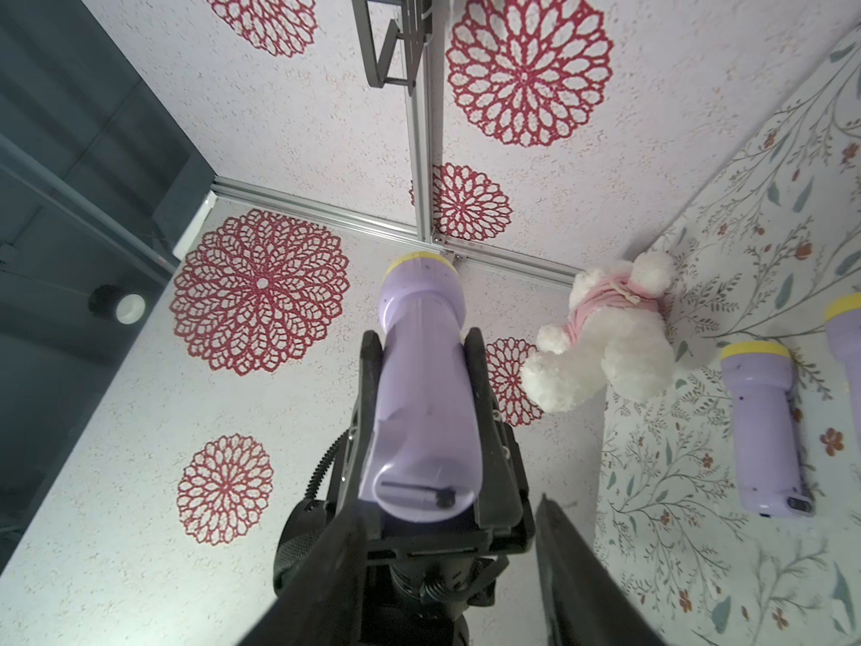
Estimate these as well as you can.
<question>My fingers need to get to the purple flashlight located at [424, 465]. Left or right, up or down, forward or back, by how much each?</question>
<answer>8 millimetres to the left; 8 millimetres up; 11 millimetres forward.</answer>
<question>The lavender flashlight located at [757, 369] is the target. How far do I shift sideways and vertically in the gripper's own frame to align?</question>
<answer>241 millimetres to the right; 73 millimetres down.</answer>
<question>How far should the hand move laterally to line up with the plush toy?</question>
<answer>180 millimetres to the right.</answer>
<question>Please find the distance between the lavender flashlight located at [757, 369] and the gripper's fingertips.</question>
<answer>307 millimetres.</answer>
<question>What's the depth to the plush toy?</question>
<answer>410 millimetres.</answer>
